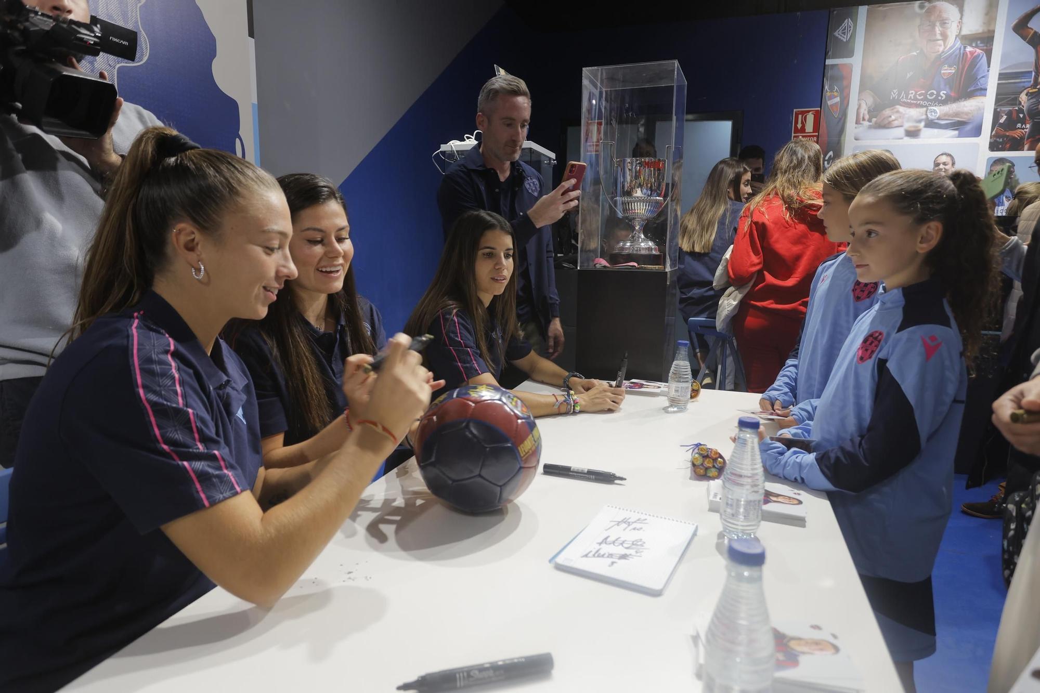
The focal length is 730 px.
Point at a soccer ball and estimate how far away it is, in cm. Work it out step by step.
Pixel: (477, 447)
Edges: (455, 507), (500, 388)
Span in pixels = √((500 - 455)² + (507 - 388)²) = 127 px
Physical span ≈ 20.1 cm
Depth = focal length × physical span / span in pixels = 730 × 20.1 / 127 = 115.5 cm
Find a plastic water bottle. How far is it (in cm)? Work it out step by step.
Pixel: (740, 627)
Edges: (735, 692), (746, 539)
Span in pixels = √((746 - 735)² + (692 - 539)²) = 153 px
Physical span ≈ 15.3 cm
Depth = focal length × physical span / span in pixels = 730 × 15.3 / 153 = 73.0 cm
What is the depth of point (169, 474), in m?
0.890
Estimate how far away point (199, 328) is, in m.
1.048
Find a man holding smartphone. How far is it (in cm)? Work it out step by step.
Pixel: (511, 202)
Edges: (484, 83), (551, 358)
Span in pixels = √((551 - 484)² + (358 - 83)²) = 283 px
Physical span ≈ 96.6 cm
Depth = focal length × physical span / span in pixels = 730 × 96.6 / 283 = 249.2 cm
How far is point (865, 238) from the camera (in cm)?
145.9
